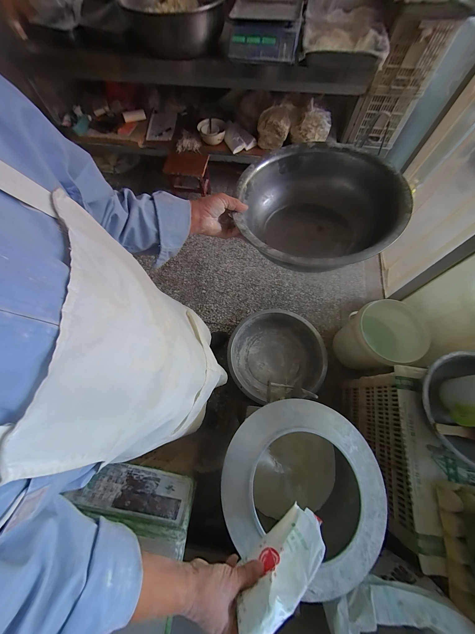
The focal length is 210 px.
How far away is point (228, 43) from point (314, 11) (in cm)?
42.2

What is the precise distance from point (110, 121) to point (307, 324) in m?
1.945

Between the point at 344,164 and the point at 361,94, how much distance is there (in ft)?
3.919

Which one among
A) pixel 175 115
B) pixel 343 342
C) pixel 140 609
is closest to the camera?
pixel 140 609

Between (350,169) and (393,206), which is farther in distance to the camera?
(350,169)

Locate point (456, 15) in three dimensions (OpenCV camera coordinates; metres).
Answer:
(0.658, -0.904, 0.635)

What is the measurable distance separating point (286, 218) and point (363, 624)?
0.899m

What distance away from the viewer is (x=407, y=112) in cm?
130.0

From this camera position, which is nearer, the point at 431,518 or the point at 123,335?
the point at 123,335

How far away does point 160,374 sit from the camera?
0.273 m

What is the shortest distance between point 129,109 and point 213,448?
7.503 feet

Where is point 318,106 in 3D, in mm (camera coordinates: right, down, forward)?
(514, -1334, 1342)

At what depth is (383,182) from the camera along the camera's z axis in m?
0.428

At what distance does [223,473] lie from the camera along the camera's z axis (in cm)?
48.2

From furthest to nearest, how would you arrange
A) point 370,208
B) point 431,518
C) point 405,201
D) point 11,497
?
point 431,518 → point 370,208 → point 405,201 → point 11,497

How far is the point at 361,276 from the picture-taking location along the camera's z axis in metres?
1.485

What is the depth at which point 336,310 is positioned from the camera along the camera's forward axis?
4.666ft

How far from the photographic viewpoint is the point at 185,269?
1543 millimetres

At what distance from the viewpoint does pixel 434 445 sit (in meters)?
0.620

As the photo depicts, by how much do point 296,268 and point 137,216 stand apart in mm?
306

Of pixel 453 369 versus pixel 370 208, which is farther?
pixel 453 369

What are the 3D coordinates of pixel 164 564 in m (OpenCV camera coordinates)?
(-0.105, 0.356, 0.305)

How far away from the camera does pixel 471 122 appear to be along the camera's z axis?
118.6 cm
